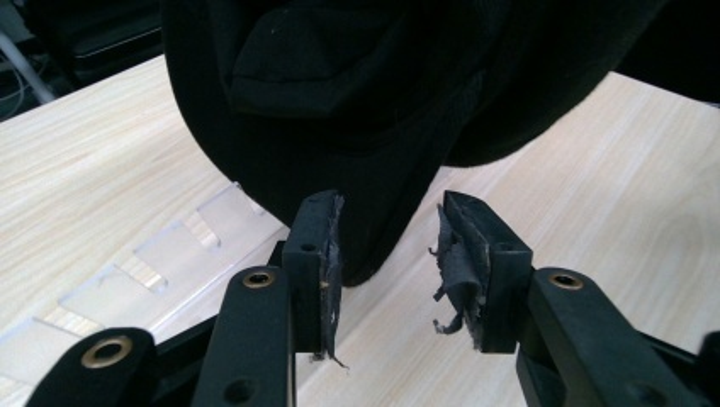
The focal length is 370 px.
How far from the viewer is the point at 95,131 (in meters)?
0.355

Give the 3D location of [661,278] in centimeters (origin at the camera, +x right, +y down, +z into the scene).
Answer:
(20.8, 5.2, 25.2)

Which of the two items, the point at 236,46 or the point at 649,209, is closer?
the point at 236,46

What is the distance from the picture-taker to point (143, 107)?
378mm

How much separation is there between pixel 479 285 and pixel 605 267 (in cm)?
23.3

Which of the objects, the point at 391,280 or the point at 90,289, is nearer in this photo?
the point at 90,289

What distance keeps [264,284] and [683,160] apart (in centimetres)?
39.3

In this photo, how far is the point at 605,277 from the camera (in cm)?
25.4

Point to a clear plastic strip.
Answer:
[162, 255]

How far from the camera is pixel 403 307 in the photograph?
24.7cm

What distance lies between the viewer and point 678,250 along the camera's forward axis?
0.265 m

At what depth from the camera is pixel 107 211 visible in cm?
29.7

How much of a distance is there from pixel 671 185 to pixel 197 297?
0.378 m

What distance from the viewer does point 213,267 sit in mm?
243

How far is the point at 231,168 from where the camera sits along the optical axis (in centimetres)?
21.4

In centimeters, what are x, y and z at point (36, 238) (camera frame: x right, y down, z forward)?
(-25.0, 2.7, 28.2)

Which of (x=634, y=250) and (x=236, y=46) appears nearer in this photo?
(x=236, y=46)

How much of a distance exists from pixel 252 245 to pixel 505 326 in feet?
0.695
